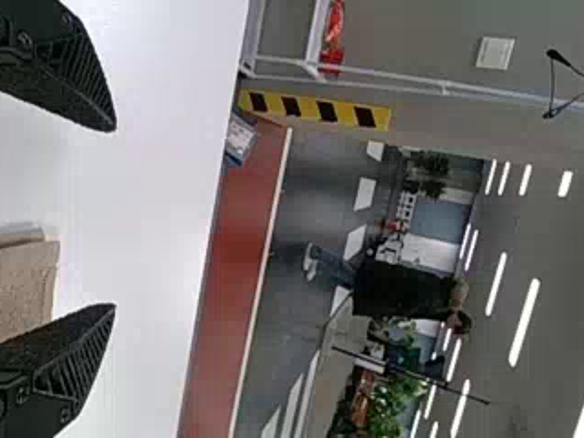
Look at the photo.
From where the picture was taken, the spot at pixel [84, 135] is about 284 mm away.
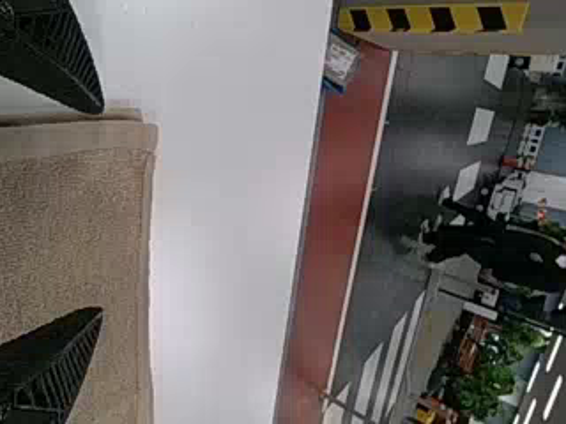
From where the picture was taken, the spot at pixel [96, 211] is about 221 mm away.
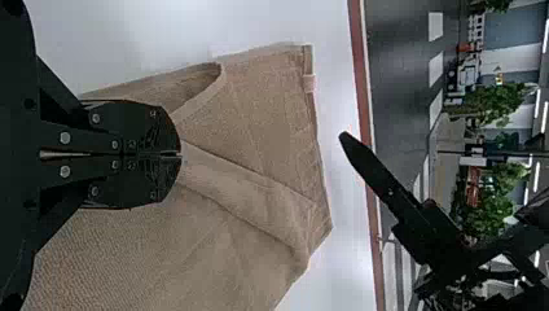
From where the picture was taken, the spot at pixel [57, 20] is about 202 mm away.
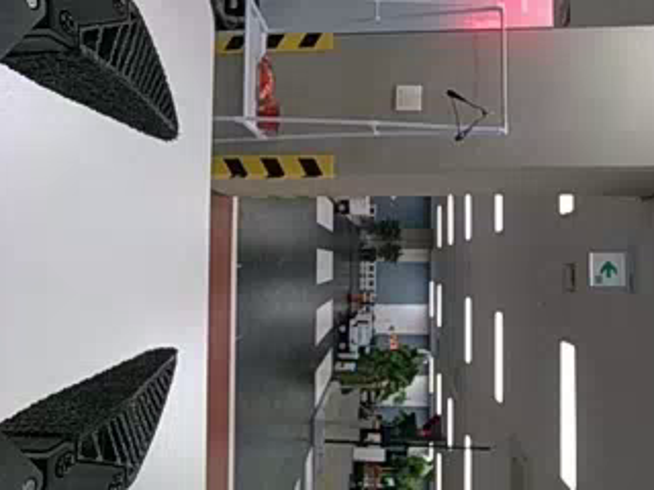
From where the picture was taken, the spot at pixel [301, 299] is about 5615 mm away.
